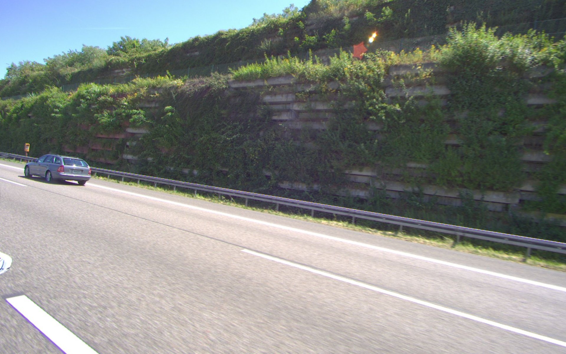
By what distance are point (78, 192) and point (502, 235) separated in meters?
16.7

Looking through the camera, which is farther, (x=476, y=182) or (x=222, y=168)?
(x=222, y=168)

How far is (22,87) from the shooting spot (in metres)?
58.8

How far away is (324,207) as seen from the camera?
1310cm

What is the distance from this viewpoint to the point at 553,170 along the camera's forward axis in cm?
1179

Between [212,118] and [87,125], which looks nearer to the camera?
[212,118]

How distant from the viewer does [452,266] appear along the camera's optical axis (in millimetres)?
7792

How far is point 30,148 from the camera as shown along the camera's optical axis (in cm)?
3763

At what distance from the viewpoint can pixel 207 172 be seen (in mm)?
21371

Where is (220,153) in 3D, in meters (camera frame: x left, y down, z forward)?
(4.51, -2.15, 20.48)

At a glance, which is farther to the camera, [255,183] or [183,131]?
[183,131]

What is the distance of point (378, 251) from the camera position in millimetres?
8160

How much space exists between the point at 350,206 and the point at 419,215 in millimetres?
3255

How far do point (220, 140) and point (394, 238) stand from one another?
13.9 metres

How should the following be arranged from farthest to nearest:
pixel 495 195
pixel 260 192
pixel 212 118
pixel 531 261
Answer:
pixel 212 118 → pixel 260 192 → pixel 495 195 → pixel 531 261

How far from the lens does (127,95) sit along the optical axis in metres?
29.1

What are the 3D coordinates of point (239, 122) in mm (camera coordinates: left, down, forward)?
(3219, -4283, 20851)

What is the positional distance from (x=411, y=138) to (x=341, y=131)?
374 centimetres

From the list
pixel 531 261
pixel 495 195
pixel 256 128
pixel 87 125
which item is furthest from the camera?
pixel 87 125

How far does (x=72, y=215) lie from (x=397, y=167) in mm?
13593

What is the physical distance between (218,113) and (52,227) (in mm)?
16983

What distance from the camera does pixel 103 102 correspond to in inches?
1211

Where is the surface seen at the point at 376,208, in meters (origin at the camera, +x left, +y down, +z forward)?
(-4.61, 1.14, 14.48)
